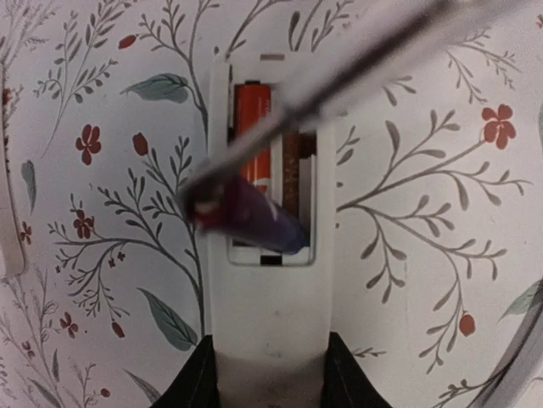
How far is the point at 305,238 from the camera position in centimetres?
7.7

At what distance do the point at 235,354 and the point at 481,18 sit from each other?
15.6 cm

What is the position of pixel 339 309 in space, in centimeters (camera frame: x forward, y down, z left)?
(9.6, 3.9, -2.5)

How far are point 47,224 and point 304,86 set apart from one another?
0.134 m

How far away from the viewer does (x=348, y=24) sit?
0.298 ft

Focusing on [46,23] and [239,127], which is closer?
[239,127]

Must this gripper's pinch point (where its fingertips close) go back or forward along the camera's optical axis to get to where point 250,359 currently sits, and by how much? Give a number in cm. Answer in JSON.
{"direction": "back", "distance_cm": 1.7}

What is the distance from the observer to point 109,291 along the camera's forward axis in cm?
11.0

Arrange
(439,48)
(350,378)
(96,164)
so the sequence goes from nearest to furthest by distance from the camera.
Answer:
(350,378) < (439,48) < (96,164)

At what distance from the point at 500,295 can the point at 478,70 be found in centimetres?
8.8

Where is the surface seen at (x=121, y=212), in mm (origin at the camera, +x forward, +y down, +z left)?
(107, 5, 60)

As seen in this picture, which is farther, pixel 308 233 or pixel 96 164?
pixel 96 164

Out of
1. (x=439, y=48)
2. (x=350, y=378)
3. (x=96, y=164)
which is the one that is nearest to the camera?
(x=350, y=378)

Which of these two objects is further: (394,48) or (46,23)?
(46,23)

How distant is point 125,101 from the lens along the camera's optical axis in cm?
10.5

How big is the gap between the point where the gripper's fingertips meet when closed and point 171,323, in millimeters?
42

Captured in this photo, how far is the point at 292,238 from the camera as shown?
7.0 cm

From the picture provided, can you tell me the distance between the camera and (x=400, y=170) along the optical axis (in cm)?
9.1

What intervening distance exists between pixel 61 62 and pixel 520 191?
0.217 m

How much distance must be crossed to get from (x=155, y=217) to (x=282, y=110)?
62mm

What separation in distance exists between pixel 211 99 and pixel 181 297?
0.241ft

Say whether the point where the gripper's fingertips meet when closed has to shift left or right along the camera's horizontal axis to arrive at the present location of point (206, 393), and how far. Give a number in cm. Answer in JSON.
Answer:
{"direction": "left", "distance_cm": 1.9}

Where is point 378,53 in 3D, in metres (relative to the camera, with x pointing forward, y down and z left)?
(0.090, -0.053, -0.039)

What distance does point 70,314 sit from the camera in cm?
11.5

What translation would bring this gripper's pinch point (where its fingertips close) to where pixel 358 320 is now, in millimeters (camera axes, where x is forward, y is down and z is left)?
(1, -8, -32)

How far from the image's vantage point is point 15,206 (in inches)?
4.69

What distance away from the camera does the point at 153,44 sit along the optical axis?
102mm
